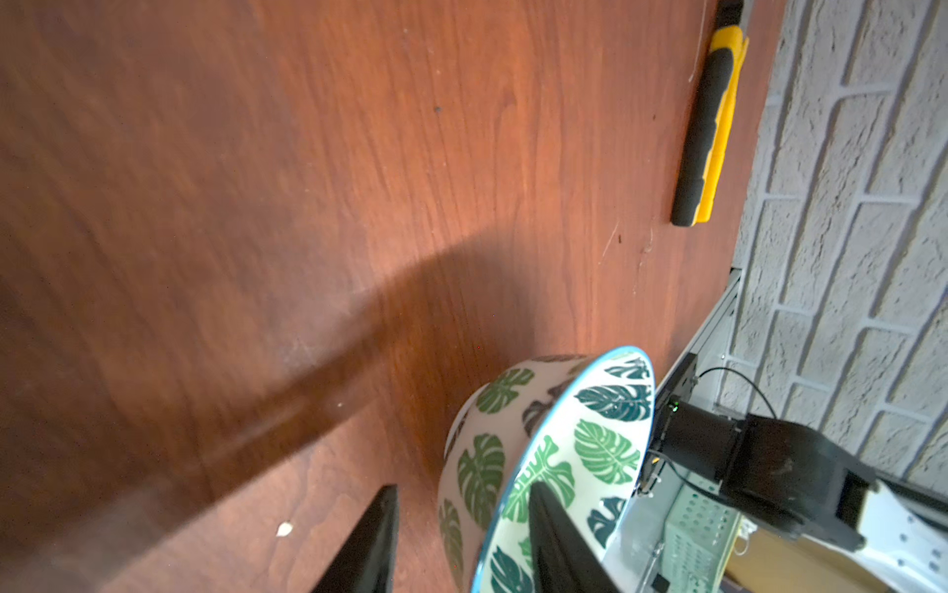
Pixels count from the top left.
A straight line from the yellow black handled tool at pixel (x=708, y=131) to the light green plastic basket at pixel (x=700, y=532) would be 601 millimeters long.
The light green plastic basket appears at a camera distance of 550 millimeters.
